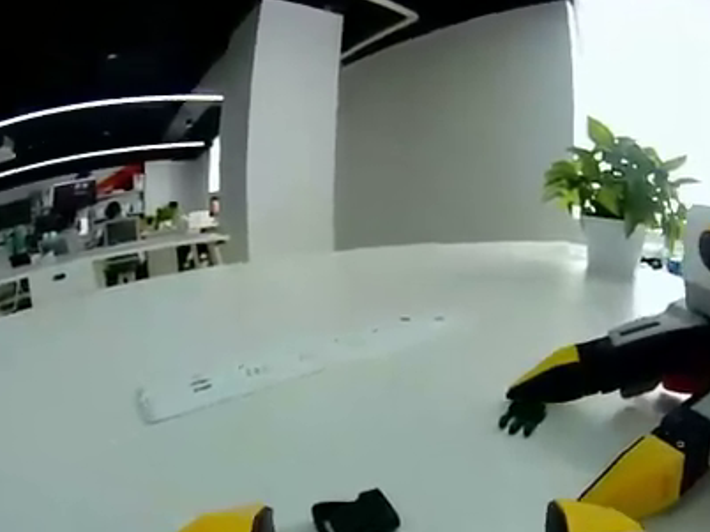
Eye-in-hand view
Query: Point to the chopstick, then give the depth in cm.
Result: I don't see any chopstick in this image.
Query: Locate a potted plant with one point.
Result: (622, 191)
